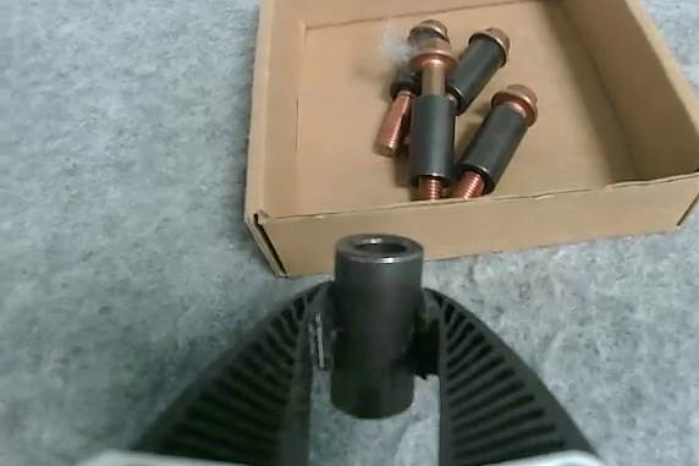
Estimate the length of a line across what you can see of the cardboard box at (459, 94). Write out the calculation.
Physical size ≈ 16.0 cm
Edge pixels: (251, 118), (679, 69)
Apparent size = √((679 − 251)² + (118 − 69)²) = 431 px
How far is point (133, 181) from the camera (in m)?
0.242
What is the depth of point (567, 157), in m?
0.236
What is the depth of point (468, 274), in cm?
20.3
